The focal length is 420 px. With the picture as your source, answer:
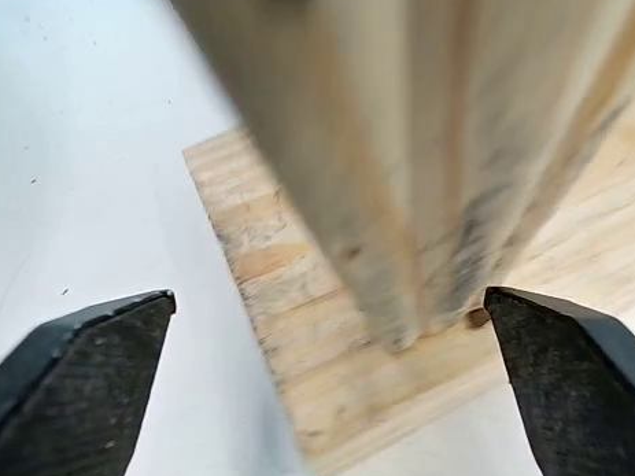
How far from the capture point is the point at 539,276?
0.453 ft

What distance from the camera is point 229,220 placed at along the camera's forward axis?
17.8 centimetres

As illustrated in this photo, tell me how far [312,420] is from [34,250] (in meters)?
0.154

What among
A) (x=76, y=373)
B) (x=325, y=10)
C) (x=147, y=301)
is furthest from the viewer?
(x=147, y=301)

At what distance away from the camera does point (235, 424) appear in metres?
0.127

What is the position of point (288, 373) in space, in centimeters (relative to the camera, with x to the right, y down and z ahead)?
(-0.9, 4.4, 13.2)

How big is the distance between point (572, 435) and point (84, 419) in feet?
0.259

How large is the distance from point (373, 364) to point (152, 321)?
0.071 m

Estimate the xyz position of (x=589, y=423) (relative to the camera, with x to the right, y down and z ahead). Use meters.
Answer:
(0.042, 0.028, 0.061)

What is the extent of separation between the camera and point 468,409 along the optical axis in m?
0.118

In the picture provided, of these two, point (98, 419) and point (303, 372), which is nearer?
point (98, 419)

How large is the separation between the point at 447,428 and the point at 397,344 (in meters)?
0.028

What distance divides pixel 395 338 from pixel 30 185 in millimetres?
207

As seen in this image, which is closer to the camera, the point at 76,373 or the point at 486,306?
the point at 76,373

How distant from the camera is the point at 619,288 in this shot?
0.434 feet

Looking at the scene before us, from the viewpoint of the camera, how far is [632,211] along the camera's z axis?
0.488 ft

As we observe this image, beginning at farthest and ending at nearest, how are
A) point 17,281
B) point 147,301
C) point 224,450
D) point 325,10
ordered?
1. point 17,281
2. point 224,450
3. point 147,301
4. point 325,10

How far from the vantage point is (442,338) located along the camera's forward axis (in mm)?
130

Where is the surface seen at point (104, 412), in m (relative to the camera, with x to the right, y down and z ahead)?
(-0.037, 0.030, 0.069)

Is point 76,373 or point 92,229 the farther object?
point 92,229

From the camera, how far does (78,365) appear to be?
0.211 feet

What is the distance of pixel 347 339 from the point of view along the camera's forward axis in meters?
0.135
